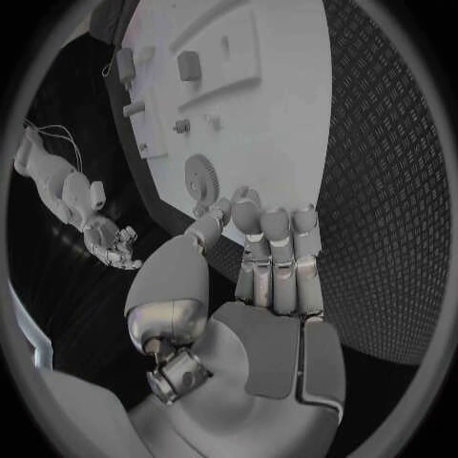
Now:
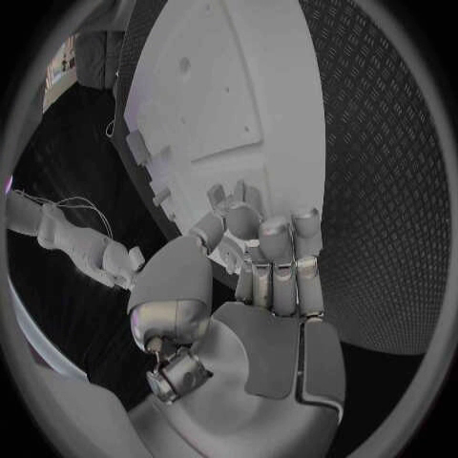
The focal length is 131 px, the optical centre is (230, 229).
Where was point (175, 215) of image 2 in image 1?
[146, 145]
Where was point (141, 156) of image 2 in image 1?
[126, 72]
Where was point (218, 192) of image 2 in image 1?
[192, 60]
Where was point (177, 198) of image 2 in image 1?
[151, 112]
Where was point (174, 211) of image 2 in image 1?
[146, 138]
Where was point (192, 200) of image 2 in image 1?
[165, 111]
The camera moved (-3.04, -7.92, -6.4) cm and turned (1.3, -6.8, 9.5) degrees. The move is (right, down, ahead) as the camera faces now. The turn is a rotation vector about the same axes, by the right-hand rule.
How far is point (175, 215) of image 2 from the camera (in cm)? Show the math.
In image 1: (146, 145)
Lens distortion: too large to triangulate
Depth by eye ≈ 30.2 cm
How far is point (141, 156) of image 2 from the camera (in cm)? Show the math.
In image 1: (126, 72)
Lens distortion: too large to triangulate
Depth by eye ≈ 22.0 cm
